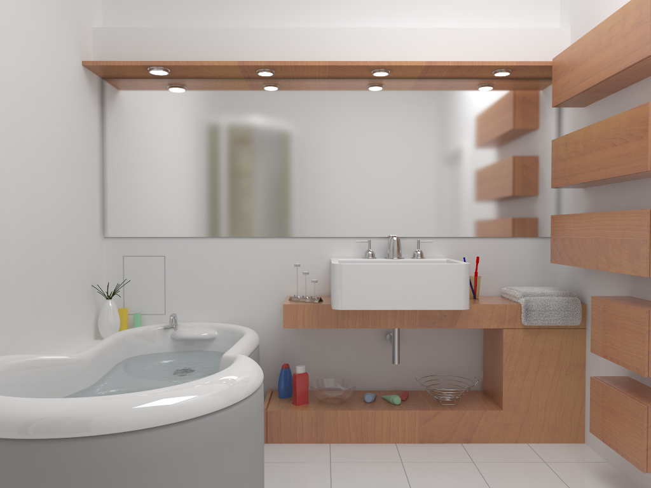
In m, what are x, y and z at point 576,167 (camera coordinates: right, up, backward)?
(1.15, 0.35, -2.59)

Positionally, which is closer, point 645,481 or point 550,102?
point 645,481

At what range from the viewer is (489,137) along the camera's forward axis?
316 cm

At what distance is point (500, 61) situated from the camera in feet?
9.49

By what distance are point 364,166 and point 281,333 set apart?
1.05 metres

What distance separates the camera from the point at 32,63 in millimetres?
2395

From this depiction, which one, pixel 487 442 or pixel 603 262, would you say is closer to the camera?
pixel 603 262

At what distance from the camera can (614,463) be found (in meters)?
2.56

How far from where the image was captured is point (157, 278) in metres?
3.19

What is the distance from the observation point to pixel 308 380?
117 inches

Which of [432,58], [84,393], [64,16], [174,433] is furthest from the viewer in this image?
[432,58]

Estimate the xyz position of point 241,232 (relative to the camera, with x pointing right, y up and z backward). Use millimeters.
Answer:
(-474, 66, -3175)

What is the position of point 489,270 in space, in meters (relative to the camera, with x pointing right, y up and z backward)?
(0.93, -0.15, -3.19)

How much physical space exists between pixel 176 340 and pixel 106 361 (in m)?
0.54

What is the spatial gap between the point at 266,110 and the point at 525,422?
7.05 ft

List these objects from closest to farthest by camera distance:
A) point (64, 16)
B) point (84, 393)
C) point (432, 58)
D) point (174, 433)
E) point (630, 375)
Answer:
point (174, 433)
point (84, 393)
point (630, 375)
point (64, 16)
point (432, 58)

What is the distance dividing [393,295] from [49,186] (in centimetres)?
165

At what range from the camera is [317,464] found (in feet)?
8.54

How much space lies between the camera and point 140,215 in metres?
3.17

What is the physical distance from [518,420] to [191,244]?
1.98m

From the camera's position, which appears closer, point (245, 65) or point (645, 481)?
point (645, 481)

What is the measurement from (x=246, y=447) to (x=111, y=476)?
0.42 meters

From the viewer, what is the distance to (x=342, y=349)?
3.20 metres
